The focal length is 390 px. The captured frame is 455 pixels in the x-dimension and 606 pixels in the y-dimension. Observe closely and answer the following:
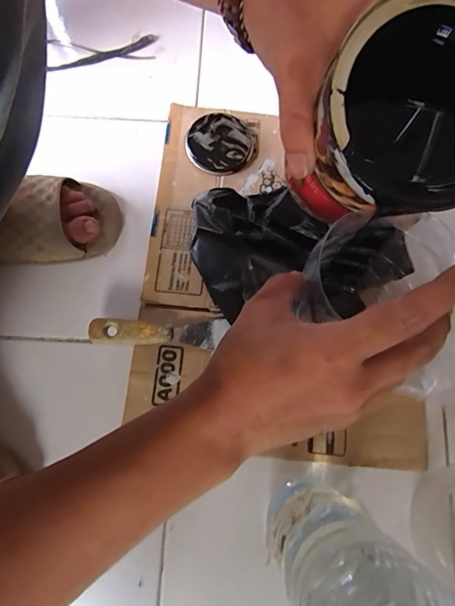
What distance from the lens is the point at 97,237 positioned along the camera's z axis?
0.460 m

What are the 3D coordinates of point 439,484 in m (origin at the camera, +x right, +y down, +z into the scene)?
(0.222, 0.190, 0.411)

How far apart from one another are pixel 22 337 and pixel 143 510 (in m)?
0.334

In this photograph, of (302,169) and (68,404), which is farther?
(68,404)

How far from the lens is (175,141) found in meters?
0.507

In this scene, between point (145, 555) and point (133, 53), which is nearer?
point (145, 555)

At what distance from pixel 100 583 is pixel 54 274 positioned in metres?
0.331

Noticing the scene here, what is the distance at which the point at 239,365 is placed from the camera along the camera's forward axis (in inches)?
8.18

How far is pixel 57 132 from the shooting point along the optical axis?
0.509 m

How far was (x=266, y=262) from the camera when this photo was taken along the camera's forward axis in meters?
0.344

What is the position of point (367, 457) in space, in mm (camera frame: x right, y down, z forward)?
(148, 164, 416)

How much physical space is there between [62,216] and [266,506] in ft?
1.295

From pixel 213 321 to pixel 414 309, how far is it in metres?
0.280

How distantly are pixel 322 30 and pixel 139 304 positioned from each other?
32.6 cm

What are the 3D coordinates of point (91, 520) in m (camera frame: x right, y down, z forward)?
(-0.062, 0.099, 0.179)

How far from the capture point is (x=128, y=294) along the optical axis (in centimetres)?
45.5

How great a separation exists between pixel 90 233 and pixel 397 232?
337 mm

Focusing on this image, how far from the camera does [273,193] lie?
0.463 m

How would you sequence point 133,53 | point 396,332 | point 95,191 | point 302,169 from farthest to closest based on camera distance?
point 133,53
point 95,191
point 302,169
point 396,332

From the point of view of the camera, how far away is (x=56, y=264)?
466 mm

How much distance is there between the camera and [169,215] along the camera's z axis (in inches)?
18.95

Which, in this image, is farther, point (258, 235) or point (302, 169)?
point (258, 235)

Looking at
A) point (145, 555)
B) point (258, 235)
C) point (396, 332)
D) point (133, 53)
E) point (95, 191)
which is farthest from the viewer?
point (133, 53)
